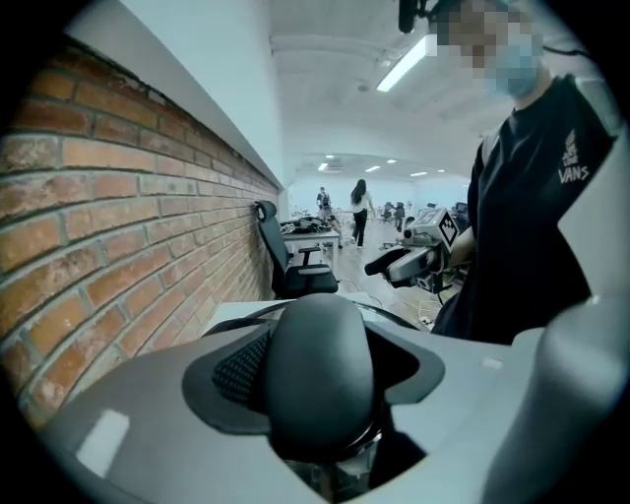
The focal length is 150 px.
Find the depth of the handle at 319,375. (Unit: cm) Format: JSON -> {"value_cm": 6.7}
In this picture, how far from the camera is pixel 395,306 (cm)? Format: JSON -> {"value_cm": 157.5}
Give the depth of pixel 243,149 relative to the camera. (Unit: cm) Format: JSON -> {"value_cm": 64.1}
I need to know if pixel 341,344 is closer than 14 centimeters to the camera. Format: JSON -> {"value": true}
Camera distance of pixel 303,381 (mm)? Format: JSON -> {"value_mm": 65}
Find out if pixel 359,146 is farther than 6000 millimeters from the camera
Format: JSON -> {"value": false}
